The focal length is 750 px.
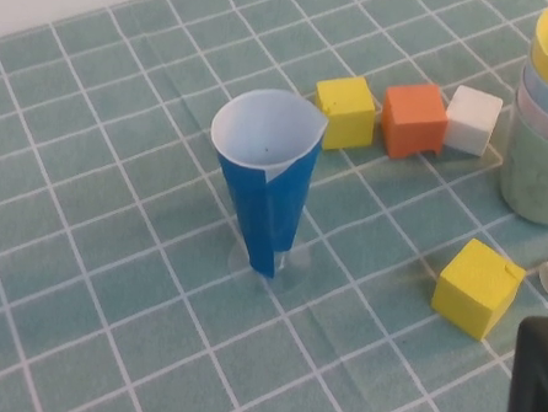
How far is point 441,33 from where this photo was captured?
600 millimetres

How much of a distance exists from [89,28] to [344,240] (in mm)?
284

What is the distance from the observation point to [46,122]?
53.9 cm

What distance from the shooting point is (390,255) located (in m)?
0.467

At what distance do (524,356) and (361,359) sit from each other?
32.0 centimetres

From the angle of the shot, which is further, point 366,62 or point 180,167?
point 366,62

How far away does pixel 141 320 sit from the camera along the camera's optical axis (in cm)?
44.0

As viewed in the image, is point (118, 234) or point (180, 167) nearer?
point (118, 234)

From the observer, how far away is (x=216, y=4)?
2.041ft

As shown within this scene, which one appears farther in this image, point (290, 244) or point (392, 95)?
point (392, 95)

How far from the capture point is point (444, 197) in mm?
495

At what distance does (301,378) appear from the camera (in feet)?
1.369

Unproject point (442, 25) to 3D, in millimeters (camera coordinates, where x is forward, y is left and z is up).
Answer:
(607, -138, 148)

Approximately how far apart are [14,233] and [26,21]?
0.205 meters

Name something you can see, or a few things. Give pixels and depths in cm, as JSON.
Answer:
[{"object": "white cube", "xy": [472, 119], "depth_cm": 50.0}]

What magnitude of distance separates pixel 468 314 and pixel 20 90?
0.358 m

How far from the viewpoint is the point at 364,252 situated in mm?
468

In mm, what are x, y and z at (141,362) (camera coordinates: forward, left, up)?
(424, 74, -87)
